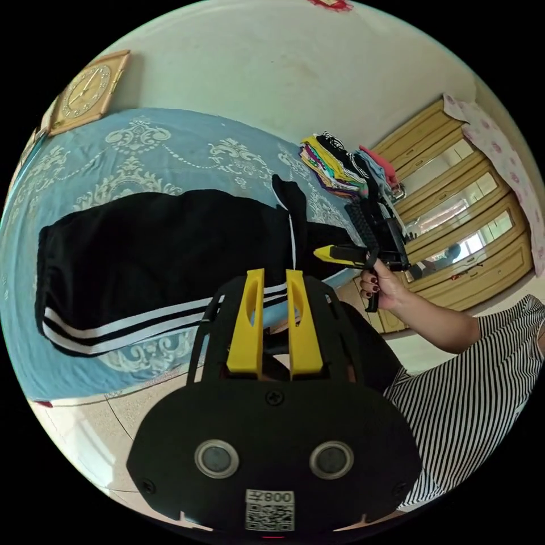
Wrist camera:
[request] camera to the surface at 191,245 distance pls
Answer in meters.
[reply] 0.344 m.
[request] Judging from the image, how far is the surface at 191,245 from the surface at 152,336 (meters)?
[reply] 0.218 m.
[request] Can you tell how much farther the camera is from the surface at 360,180 than from the surface at 171,259 (meters)?
[reply] 0.752 m.
[request] the surface at 152,336 or the surface at 235,219 nearer to camera
[reply] The surface at 152,336.
[request] Which is closer to the camera if you compare the surface at 320,200 and the surface at 392,326?
[reply] The surface at 320,200.
